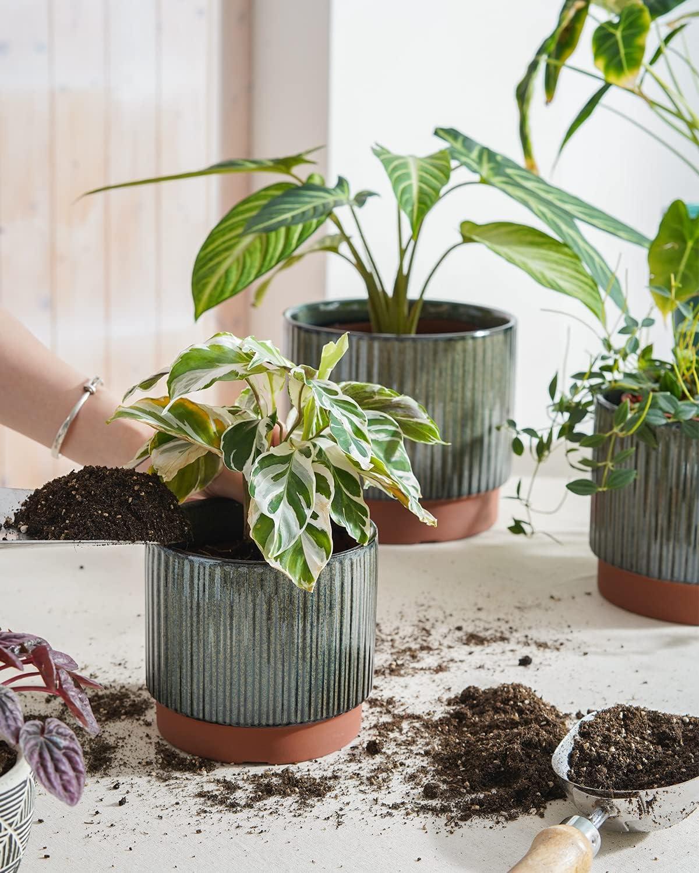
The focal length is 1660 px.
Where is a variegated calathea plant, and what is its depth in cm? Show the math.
Location: (288, 449)
Edges: (131, 389), (435, 522)
Span in the image = √((435 - 131)² + (522 - 389)²) = 332 px
Actual span ≈ 20.7 cm
Depth = focal length × actual span / span in the image = 1660 × 20.7 / 332 = 103.5 cm
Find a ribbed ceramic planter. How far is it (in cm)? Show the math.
Location: (256, 649)
Edges: (146, 576), (361, 715)
Span in the image = √((361 - 146)² + (715 - 576)²) = 256 px
Actual span ≈ 16.0 cm
Depth = focal length × actual span / span in the image = 1660 × 16.0 / 256 = 103.8 cm
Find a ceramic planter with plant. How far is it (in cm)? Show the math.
Location: (403, 312)
Edges: (281, 159), (508, 473)
Span in the image = √((508 - 281)² + (473 - 159)²) = 387 px
Actual span ≈ 34.4 cm
Depth = focal length × actual span / span in the image = 1660 × 34.4 / 387 = 147.6 cm
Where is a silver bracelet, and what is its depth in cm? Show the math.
Location: (73, 414)
Edges: (52, 455), (96, 376)
Span in the image = √((96 - 52)² + (455 - 376)²) = 90 px
Actual span ≈ 7.0 cm
Depth = focal length × actual span / span in the image = 1660 × 7.0 / 90 = 129.1 cm
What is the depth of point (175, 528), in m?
1.050
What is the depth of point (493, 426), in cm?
150.6
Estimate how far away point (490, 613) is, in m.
1.336
